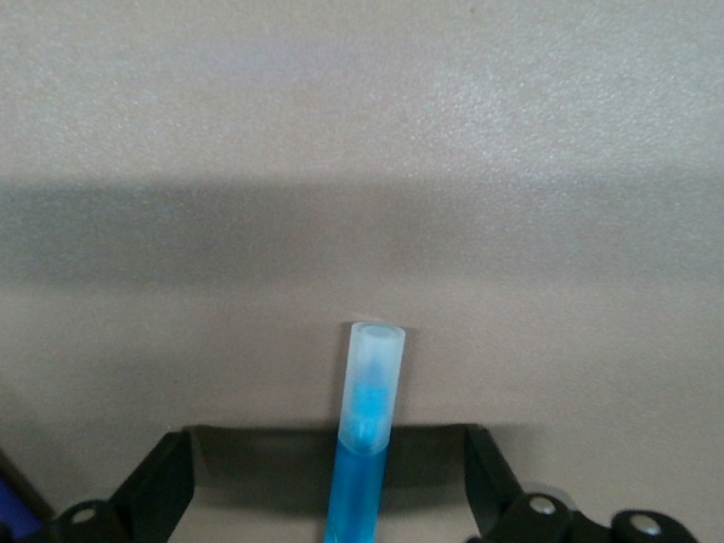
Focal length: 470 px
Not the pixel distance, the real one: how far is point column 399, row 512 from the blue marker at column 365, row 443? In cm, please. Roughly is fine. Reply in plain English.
roughly 3 cm
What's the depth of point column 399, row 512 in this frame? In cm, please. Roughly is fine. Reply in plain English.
15 cm, roughly.
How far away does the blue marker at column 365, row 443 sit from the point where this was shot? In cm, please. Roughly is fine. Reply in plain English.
That's 14 cm.
